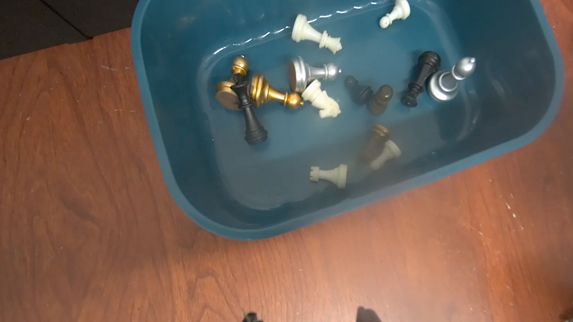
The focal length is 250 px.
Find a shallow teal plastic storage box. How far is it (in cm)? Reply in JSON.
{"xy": [219, 8], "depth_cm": 18.0}
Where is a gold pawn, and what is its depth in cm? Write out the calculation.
Pixel: (264, 93)
Endpoints: (250, 85), (292, 109)
Size in pixels = sqrt((292 - 250)^2 + (109 - 85)^2) = 48 px
Physical size ≈ 3.7 cm
Distance = focal length * physical size / size in pixels = 250 * 3.7 / 48 = 19.3 cm
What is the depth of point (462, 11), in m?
0.20
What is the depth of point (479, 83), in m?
0.21
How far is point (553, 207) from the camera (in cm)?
21.3
